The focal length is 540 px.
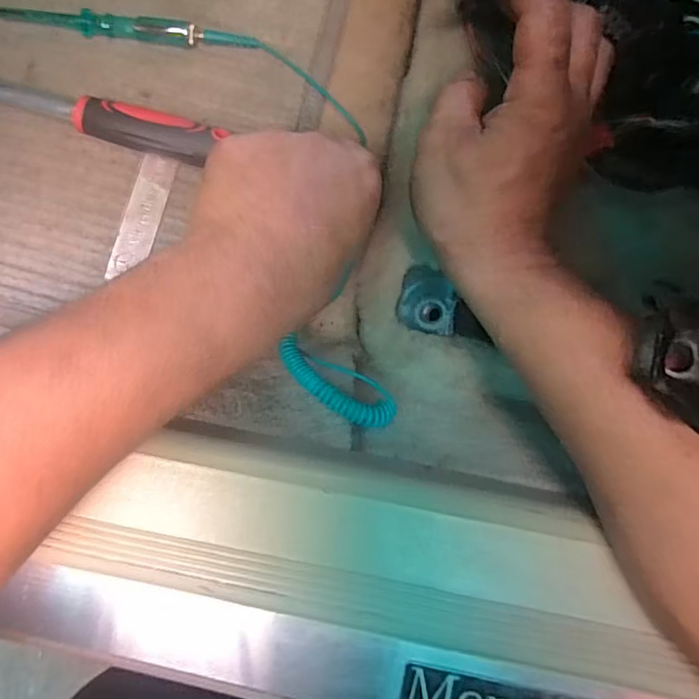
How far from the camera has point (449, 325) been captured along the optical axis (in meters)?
0.338

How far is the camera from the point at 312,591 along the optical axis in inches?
9.42

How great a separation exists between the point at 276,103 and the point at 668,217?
273mm

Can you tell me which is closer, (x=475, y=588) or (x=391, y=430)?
(x=475, y=588)

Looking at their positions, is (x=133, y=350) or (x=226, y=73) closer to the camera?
(x=133, y=350)

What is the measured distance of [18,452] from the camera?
173 millimetres

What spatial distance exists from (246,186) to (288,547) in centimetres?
15.5

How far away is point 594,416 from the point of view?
241 mm

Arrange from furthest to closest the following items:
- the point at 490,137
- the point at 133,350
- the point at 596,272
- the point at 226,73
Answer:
the point at 596,272 > the point at 226,73 > the point at 490,137 > the point at 133,350

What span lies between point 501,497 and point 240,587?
0.387 feet

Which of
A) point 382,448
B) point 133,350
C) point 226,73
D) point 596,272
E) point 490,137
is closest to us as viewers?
point 133,350

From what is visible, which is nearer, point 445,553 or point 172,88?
point 445,553

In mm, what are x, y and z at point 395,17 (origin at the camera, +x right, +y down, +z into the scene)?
(30, -212, 328)

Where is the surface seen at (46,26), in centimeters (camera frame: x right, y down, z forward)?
(-19.5, -20.8, 30.3)

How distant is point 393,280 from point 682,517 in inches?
7.05

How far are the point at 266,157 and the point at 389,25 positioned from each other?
0.162 meters

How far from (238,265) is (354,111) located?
0.571 feet

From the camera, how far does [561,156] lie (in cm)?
25.4

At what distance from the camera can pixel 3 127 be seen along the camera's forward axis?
314 mm

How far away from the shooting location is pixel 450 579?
245mm

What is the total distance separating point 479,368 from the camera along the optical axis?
338 millimetres

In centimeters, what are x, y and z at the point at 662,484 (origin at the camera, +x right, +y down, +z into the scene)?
(11.3, 4.7, 22.8)

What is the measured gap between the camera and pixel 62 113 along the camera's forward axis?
1.010 feet
